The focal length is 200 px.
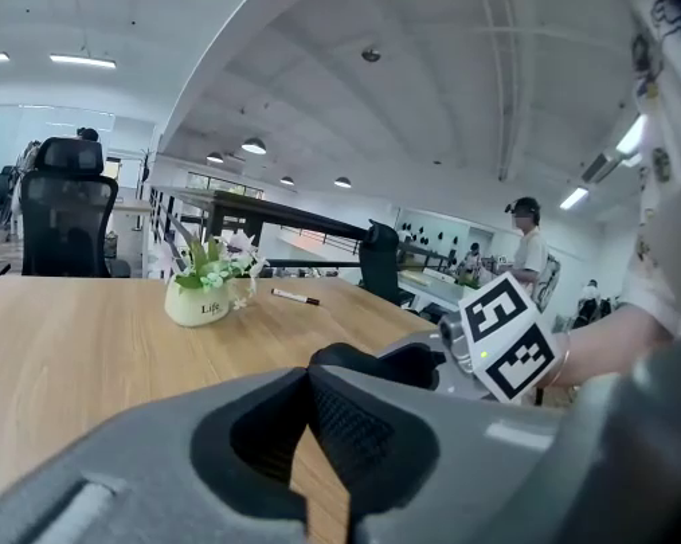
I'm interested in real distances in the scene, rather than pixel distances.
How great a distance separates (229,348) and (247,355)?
1.39 inches

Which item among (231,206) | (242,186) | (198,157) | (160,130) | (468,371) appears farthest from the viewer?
(242,186)

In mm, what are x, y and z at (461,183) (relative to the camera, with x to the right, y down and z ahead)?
(3495, -2473, 5213)

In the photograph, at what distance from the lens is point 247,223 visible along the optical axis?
0.671 m

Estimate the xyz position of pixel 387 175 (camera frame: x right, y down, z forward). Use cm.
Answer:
(154.0, -303.3, 606.9)

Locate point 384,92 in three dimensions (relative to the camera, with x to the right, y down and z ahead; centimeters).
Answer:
(91.8, -324.5, 297.3)

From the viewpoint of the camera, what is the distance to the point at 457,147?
409.2 centimetres

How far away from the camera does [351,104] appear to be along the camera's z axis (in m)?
3.463

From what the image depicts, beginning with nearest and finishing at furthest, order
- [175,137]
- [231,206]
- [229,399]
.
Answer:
1. [229,399]
2. [231,206]
3. [175,137]

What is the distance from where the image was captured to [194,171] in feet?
16.686

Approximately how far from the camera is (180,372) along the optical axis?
208 mm

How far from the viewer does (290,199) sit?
23.489 ft

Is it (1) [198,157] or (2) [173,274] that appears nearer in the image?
(2) [173,274]

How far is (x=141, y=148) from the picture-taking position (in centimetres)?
265.5

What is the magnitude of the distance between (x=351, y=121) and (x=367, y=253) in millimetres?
4471

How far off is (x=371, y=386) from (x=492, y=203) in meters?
6.811

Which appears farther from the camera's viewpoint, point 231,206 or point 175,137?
point 175,137

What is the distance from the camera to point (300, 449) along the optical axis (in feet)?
0.595

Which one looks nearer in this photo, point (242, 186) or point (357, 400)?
point (357, 400)

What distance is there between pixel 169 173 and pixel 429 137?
7.183 metres

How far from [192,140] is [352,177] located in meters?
5.165

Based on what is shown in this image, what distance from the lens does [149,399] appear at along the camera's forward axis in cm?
15.0

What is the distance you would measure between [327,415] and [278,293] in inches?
20.33
